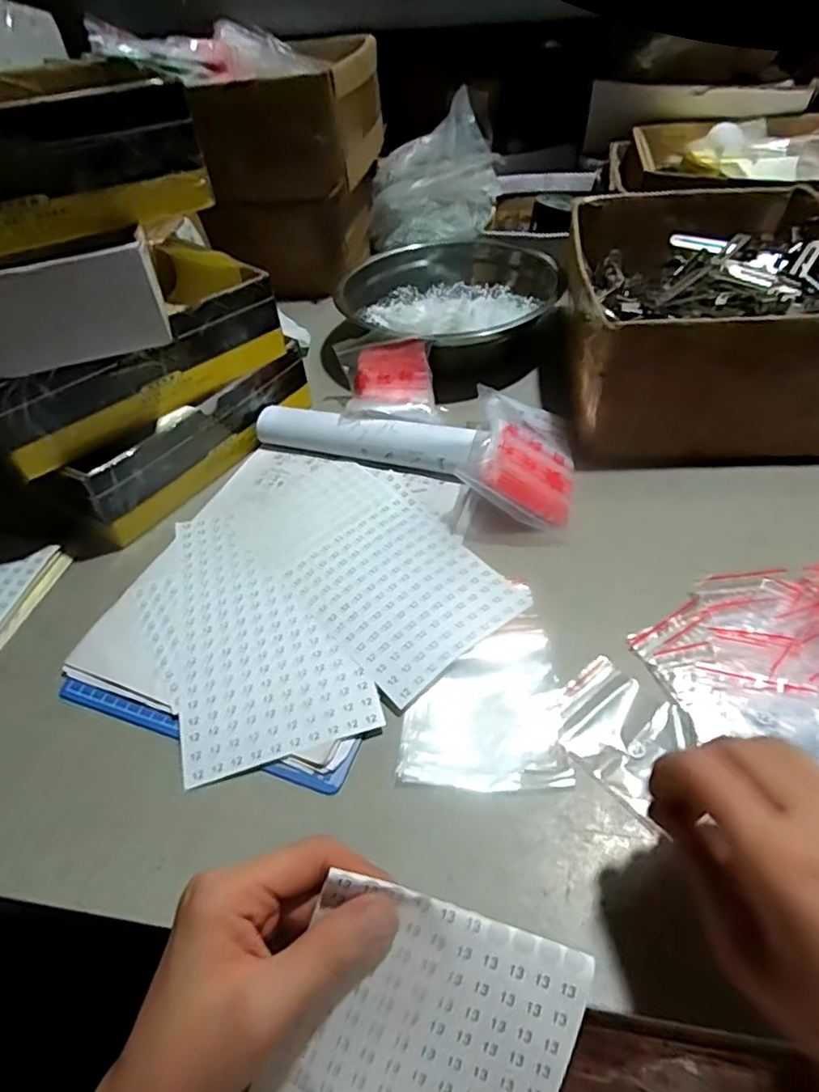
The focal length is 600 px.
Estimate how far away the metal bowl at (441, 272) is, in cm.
68.4
